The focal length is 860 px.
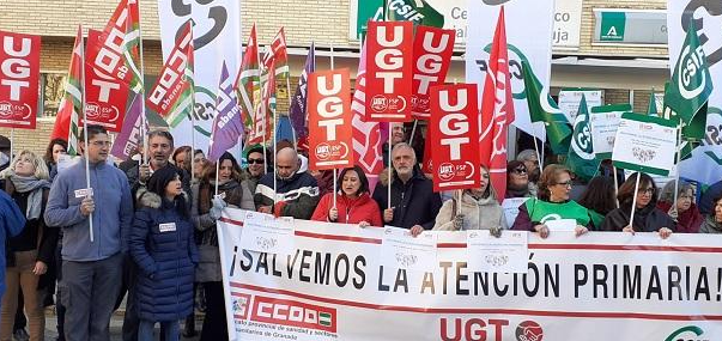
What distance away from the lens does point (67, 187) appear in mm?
6512

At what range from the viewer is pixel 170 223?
6.61m

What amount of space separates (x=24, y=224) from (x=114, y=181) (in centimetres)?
73

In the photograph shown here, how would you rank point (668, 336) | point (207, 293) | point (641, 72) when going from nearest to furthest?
1. point (668, 336)
2. point (207, 293)
3. point (641, 72)

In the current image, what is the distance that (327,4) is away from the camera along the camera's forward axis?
52.0 feet

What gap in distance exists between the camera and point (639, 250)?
6.14 meters

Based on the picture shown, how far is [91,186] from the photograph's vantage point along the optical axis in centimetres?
656

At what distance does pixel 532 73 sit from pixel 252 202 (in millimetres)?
3396

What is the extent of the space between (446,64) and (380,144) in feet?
3.37

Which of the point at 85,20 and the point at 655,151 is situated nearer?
the point at 655,151

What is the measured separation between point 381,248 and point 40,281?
3.00 metres

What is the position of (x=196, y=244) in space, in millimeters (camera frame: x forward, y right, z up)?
(7130, -1356, -614)

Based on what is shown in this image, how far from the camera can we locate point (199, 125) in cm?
935

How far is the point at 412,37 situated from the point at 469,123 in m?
0.90

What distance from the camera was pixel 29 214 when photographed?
7039 mm

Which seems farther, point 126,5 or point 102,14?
point 102,14

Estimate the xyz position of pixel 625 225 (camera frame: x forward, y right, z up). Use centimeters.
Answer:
(642, 197, -41)

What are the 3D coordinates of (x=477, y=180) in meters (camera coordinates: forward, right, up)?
(6.17, 0.83, -0.07)

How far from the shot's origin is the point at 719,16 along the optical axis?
333 inches

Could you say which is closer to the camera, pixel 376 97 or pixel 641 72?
pixel 376 97

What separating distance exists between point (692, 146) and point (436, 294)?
3497 mm

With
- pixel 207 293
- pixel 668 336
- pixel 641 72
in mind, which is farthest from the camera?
pixel 641 72

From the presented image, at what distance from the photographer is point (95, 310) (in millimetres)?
6707
